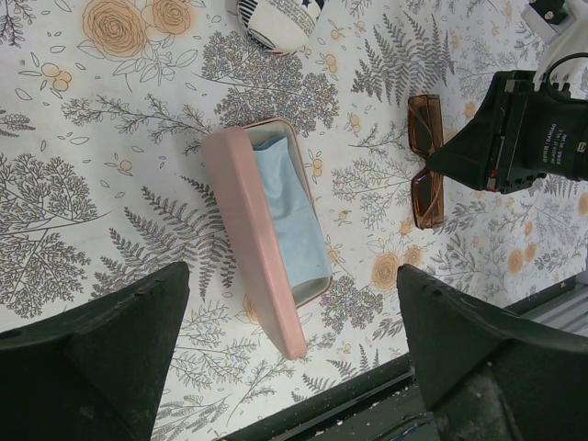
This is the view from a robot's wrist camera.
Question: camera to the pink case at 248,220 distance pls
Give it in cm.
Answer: Approx. 21.8 cm.

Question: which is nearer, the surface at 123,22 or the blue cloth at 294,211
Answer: The surface at 123,22.

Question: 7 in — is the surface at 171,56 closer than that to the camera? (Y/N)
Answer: N.

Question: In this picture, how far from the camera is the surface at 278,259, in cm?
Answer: Approx. 22.7 cm.

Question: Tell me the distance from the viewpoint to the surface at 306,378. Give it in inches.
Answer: Approx. 13.9 in.

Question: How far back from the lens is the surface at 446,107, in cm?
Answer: Approx. 41.5 cm.

